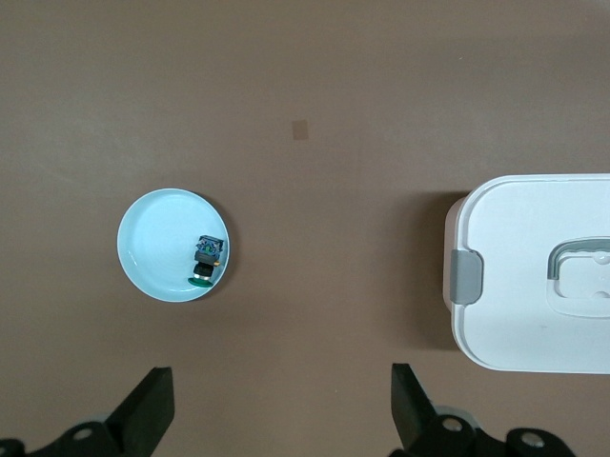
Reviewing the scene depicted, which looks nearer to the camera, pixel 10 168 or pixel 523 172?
pixel 523 172

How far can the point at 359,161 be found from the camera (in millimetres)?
577

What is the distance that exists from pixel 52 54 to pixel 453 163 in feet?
2.165

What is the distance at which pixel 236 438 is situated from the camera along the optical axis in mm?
643

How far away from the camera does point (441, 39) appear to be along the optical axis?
550mm

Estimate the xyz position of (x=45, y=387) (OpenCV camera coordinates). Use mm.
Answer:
(-470, 277, 655)

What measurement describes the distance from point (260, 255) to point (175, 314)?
0.591 feet

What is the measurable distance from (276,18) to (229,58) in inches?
3.73

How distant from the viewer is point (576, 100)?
54.8cm

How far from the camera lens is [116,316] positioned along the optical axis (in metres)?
0.632

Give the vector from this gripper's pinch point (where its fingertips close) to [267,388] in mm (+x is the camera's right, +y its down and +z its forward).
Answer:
(-59, 205, 465)

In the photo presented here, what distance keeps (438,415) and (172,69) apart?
2.024ft

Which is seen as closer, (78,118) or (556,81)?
(556,81)

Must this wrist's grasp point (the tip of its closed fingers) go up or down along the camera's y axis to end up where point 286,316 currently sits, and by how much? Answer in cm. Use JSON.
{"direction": "down", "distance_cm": 7.7}

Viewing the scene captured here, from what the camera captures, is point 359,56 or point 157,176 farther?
point 157,176

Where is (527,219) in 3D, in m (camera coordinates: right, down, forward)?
(0.252, -0.015, 0.422)

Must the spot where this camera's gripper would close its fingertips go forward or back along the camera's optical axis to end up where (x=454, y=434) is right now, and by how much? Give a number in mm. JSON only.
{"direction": "back", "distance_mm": 66}

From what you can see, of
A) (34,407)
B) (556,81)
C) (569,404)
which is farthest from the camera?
(34,407)

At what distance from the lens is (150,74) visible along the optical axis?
0.583m

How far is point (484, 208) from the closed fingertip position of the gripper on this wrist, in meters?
0.347

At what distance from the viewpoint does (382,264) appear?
593 millimetres

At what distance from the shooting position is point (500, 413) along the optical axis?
60.7 centimetres

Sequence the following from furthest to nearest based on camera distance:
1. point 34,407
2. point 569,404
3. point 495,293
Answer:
point 34,407
point 569,404
point 495,293

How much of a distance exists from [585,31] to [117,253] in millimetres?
802

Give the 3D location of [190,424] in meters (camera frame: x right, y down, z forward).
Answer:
(-0.208, 0.338, 0.646)

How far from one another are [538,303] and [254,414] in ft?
1.571

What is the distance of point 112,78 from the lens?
1.927ft
